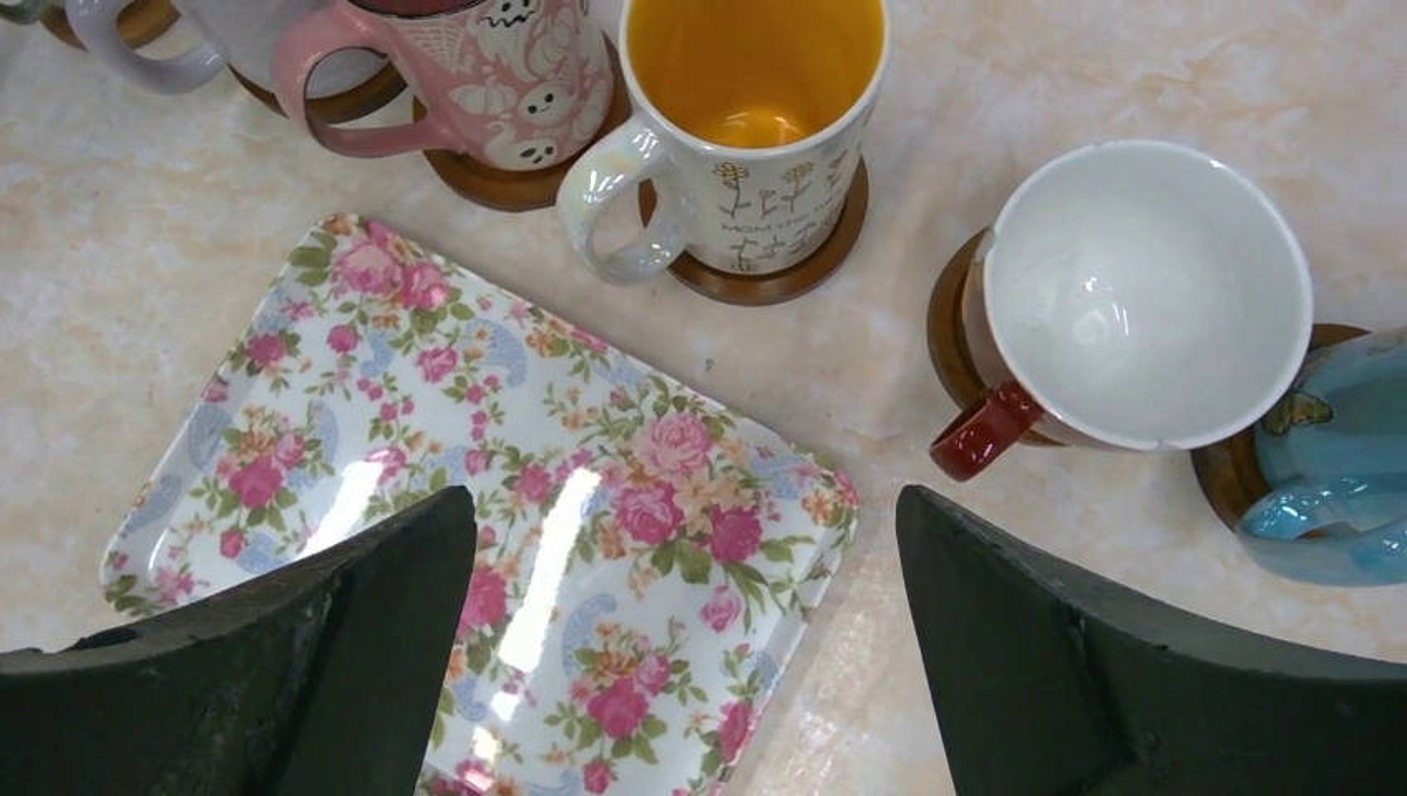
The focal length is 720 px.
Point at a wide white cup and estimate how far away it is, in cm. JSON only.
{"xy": [1144, 292], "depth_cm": 30.7}
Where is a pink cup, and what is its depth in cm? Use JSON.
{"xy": [498, 75], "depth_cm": 27.0}
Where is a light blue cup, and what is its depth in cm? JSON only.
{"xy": [1338, 465], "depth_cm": 26.3}
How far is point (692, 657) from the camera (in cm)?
32.0
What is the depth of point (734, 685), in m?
0.318
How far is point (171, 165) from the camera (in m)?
0.373
